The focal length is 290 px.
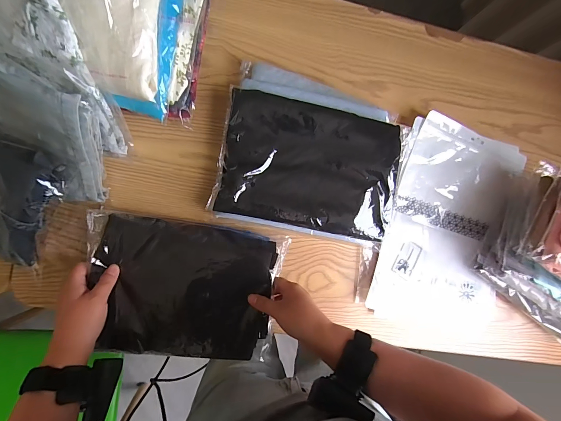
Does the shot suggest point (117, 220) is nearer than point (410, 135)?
Yes

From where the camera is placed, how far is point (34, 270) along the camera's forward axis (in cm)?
41.9

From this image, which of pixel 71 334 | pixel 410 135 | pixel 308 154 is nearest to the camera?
pixel 71 334

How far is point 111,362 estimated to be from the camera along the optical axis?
380mm

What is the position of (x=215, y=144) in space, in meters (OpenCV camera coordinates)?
(-0.108, -0.109, 0.485)

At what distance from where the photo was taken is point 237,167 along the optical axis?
0.436 m

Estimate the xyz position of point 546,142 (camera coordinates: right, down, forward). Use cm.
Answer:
(52.0, -13.3, 57.5)

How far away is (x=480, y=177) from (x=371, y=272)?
0.884 ft

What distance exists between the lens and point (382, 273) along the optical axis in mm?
507

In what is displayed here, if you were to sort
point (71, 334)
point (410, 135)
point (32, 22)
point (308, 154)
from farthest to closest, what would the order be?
point (410, 135) > point (308, 154) > point (71, 334) > point (32, 22)

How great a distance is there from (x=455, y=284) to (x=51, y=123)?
26.50 inches

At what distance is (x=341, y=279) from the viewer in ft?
1.704

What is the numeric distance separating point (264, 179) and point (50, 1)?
29.9cm

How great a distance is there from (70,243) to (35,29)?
0.976 feet

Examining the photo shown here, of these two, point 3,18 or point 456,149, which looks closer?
point 3,18

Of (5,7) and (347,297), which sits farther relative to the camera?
(347,297)

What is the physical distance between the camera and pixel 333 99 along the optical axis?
1.509 ft

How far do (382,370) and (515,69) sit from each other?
58.9cm

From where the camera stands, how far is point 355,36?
51.6 cm

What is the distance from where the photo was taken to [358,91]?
518mm

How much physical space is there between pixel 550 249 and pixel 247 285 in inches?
17.37

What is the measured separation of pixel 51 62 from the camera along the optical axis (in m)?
0.328

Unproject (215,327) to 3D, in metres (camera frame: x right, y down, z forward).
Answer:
(-0.094, 0.169, 0.426)
